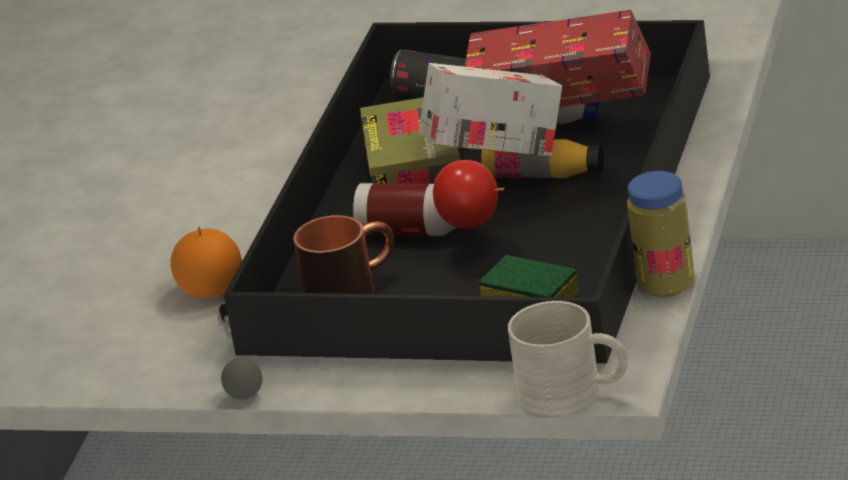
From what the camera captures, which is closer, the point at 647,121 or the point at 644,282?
the point at 644,282

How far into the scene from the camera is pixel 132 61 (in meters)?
4.03

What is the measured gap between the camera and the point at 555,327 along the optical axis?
3.27m

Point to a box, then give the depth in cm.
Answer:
(571, 55), 357.6 cm

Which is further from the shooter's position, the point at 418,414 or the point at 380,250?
the point at 380,250

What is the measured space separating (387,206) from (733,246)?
1.57 m

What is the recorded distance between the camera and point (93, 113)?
3.92 meters

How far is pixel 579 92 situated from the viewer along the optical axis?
3.61 metres

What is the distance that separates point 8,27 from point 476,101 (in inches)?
34.82

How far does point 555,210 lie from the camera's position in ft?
11.71

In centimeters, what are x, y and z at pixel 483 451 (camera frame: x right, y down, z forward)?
(8.5, 30.2, 464.0)

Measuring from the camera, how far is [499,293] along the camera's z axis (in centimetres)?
339.0

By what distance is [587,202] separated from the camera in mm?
3573

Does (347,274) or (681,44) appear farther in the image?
(681,44)

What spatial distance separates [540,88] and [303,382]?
44.0 cm

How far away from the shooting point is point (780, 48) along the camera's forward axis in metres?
4.84

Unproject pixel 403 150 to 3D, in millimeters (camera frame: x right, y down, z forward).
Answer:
(-23, -99, 3611)

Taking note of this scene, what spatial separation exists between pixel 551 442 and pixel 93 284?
3.985ft
